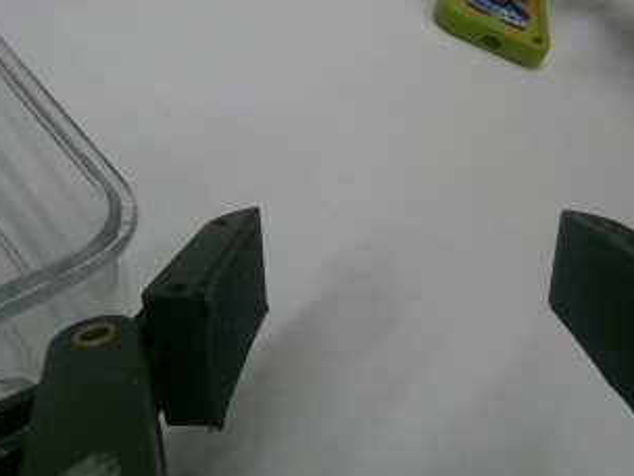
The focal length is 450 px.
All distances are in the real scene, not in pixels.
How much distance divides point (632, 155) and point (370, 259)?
0.635 ft

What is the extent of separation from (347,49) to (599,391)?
19.2cm

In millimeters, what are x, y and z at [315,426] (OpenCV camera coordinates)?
(0, 52, 126)

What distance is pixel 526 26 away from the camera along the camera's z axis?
0.274 meters

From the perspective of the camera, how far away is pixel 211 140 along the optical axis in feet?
0.576

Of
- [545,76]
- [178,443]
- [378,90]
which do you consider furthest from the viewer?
[545,76]

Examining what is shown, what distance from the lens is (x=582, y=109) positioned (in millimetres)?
260

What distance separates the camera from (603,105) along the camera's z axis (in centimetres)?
27.0

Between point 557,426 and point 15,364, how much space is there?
15.6cm

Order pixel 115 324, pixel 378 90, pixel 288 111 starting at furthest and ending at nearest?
pixel 378 90 > pixel 288 111 > pixel 115 324

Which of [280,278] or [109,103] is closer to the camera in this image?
[280,278]

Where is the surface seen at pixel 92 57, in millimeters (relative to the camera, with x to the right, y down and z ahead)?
(-88, -71, 186)

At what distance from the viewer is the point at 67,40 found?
189 mm

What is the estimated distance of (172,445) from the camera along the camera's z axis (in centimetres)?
11.5

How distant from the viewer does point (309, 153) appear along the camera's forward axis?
0.184m

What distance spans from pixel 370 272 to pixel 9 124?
0.129 m

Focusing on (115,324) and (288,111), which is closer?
(115,324)

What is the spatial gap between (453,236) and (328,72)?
10.2 centimetres

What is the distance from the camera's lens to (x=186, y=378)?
0.230 feet

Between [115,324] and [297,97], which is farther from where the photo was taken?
[297,97]

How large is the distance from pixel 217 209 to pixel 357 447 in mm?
88

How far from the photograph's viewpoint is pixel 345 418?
128 mm

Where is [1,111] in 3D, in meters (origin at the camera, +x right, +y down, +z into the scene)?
(-0.104, -0.042, 0.161)
